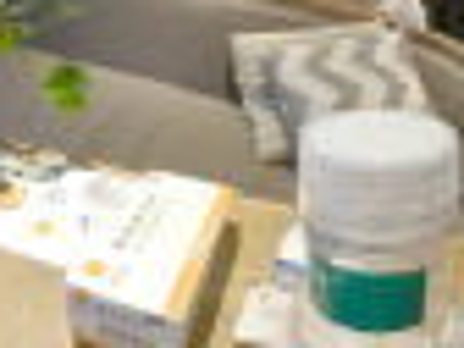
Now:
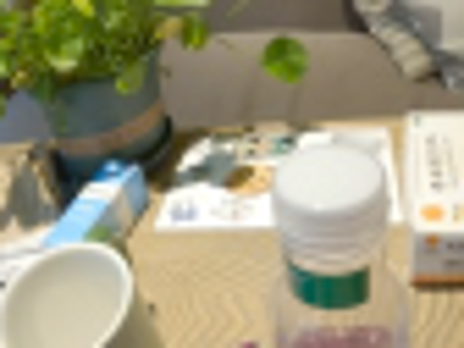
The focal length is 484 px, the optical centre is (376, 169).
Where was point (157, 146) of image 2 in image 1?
out of view
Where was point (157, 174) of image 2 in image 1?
out of view
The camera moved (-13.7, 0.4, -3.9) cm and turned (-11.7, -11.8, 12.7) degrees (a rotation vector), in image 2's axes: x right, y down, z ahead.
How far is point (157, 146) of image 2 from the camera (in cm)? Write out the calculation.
Match in image 1: out of view, so can't triangulate
Depth by eye: about 44.6 cm
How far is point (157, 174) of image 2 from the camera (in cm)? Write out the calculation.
Match in image 1: out of view, so can't triangulate
Depth by eye: about 44.2 cm
